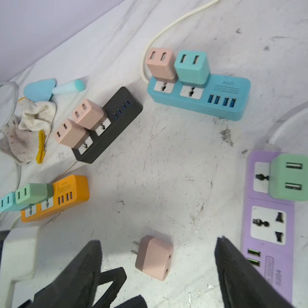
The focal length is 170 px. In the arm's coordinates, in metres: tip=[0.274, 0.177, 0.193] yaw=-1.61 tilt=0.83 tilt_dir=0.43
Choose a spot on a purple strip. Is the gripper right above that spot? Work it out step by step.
Purple strip: pixel (287, 253)
Spot straight below the gripper: (208, 215)
Gap right in the picture ~ 0.084 m
Gap up in the picture ~ -0.031 m
Picture right, in the arm's axes = (cos(yaw), sin(yaw)) = (cos(-1.61), sin(-1.61)) = (-0.039, -0.999)
Picture up, in the arm's axes = (-sin(yaw), cos(yaw)) = (0.999, -0.039)
Move = gap right * picture right + gap up * picture up = 0.084 * (-0.039, -0.999) + (-0.031) * (0.999, -0.039) = (-0.034, -0.083) m
Goal = tip + move = (0.274, 0.177) + (-0.034, -0.083) = (0.240, 0.094) m
Distance to move = sqrt((-0.034)**2 + (-0.083)**2) = 0.090 m
Lined up (within 0.02 m)? 0.090 >= 0.02, so no
